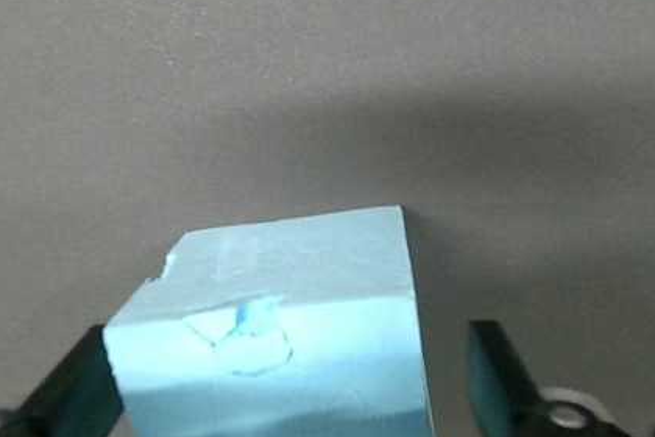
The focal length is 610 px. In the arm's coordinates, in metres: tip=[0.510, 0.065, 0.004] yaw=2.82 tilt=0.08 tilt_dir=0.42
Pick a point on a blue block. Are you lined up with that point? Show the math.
Blue block: at (278, 380)
Where the gripper would land: (299, 363)
Offset right in the picture ≈ 0.002 m
Offset up in the picture ≈ 0.022 m, after correcting for the viewing angle (in raw pixels, the point is below the landing spot)
Picture right, in the arm's axes = (cos(yaw), sin(yaw)) = (cos(2.82), sin(2.82)) = (-0.949, 0.316)
Picture up, in the arm's axes = (-sin(yaw), cos(yaw)) = (-0.316, -0.949)
Move = offset right × picture right + offset up × picture up = 0.002 × (-0.949, 0.316) + 0.022 × (-0.316, -0.949) = (-0.009, -0.020) m
Target = tip + move = (0.510, 0.065) + (-0.009, -0.020) = (0.501, 0.045) m
Distance to move = √((-0.009)² + (-0.020)²) = 0.022 m
Lined up (within 0.02 m)? 0.022 ≥ 0.02, so no
